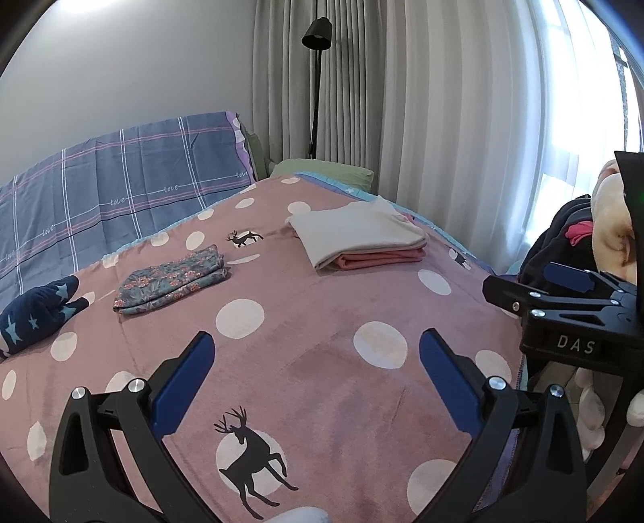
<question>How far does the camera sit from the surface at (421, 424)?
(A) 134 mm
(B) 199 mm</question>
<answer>B</answer>
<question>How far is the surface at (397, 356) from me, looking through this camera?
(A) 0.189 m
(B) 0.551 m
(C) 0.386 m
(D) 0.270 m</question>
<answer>D</answer>
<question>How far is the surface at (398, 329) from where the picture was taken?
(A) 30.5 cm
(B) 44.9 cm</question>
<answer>A</answer>
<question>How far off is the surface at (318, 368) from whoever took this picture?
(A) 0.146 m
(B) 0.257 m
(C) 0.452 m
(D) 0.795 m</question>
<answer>B</answer>
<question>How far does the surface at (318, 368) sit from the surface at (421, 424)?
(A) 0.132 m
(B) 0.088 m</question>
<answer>A</answer>
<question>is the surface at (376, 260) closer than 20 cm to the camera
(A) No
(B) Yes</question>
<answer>A</answer>
